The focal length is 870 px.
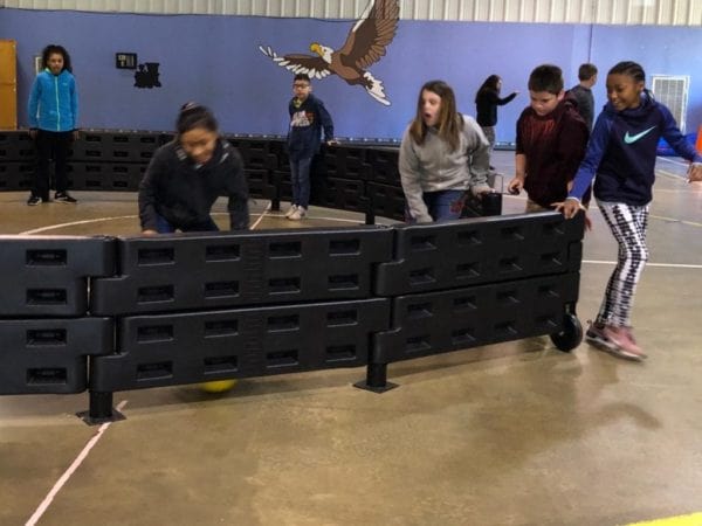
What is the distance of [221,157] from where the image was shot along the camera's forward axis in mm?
4578

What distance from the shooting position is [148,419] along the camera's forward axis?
13.6ft

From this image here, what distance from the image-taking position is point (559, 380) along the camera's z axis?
16.1ft

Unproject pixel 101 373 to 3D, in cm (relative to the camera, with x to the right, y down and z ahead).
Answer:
(-115, 51, 402)

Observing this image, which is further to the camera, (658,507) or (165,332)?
(165,332)

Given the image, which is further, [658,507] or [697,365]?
[697,365]

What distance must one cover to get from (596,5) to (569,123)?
663 inches

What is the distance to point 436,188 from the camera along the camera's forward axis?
18.4ft

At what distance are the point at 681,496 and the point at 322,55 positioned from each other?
1785cm

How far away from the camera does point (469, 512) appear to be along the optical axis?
10.8ft

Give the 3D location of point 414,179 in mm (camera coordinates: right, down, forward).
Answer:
(407, -534, 5559)

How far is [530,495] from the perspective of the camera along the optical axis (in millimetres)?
3467

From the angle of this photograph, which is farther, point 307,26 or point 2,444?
point 307,26

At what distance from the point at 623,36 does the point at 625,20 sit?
399 mm

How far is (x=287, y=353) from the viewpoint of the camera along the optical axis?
14.4ft

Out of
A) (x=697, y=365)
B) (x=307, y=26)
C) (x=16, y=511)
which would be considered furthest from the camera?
(x=307, y=26)

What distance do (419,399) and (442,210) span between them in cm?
156

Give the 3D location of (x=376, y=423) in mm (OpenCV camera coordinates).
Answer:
(121, 773, 4184)

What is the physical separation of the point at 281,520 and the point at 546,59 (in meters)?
19.0

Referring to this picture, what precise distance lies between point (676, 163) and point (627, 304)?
16.0 m

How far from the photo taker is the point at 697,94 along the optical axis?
20953mm

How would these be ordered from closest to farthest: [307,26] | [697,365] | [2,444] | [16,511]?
[16,511] < [2,444] < [697,365] < [307,26]

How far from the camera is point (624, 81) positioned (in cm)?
503
